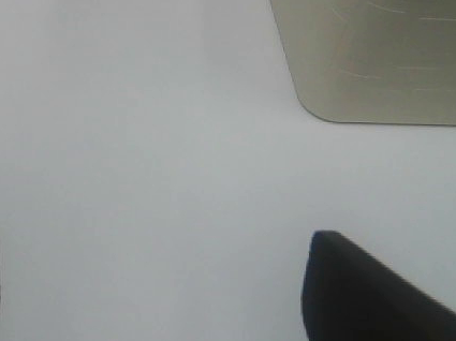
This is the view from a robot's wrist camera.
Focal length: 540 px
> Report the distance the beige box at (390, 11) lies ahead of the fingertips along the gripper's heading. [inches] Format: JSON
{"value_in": 10.2}
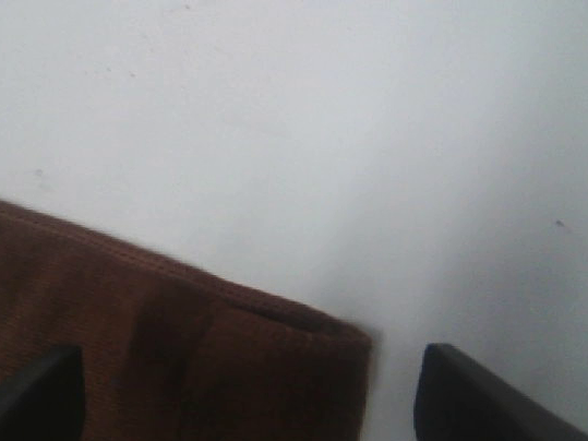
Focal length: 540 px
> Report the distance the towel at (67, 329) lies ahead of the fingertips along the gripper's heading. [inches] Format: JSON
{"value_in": 1.3}
